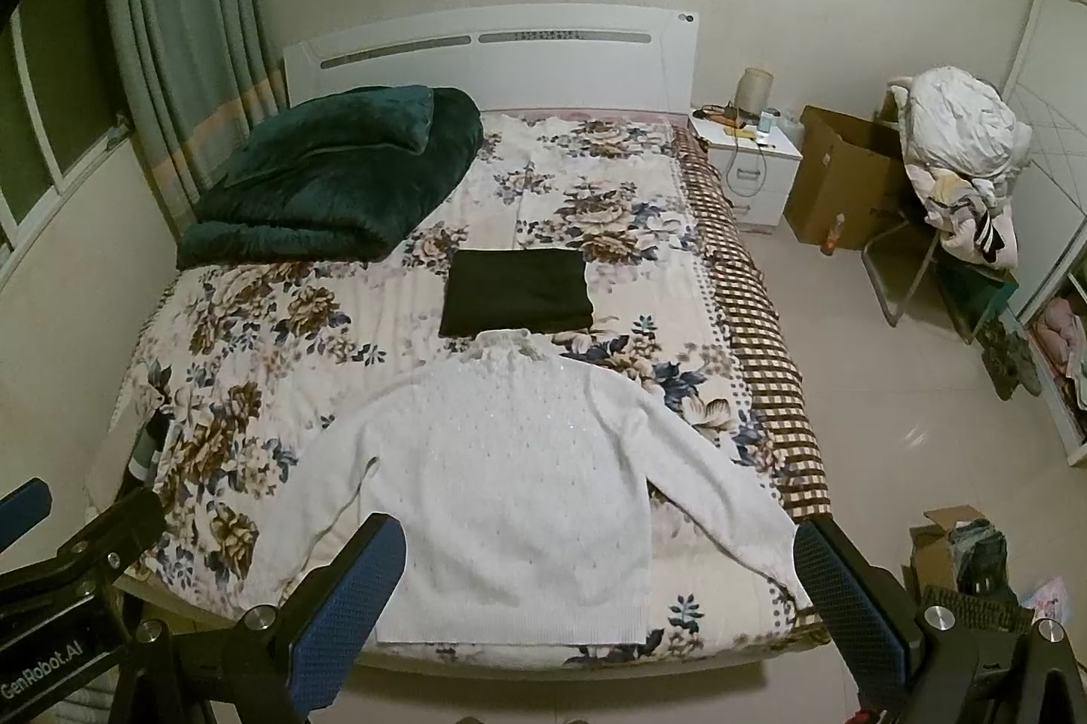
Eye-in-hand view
**Question:** Of the dark green cushion seen at (366, 114) and the white knitted garment seen at (512, 462), which lies nearer to the camera?
**Answer:** white knitted garment

**Question:** Estimate how far from the lens the floral bedspread seen at (253, 356) is. I need it in mm. No need to be exact. Just the number.
**Answer:** 819

**Question:** Before I do anything, I need to know how wide the black garment seen at (496, 288) is. I need it in mm. No need to be exact. Just the number.
**Answer:** 299

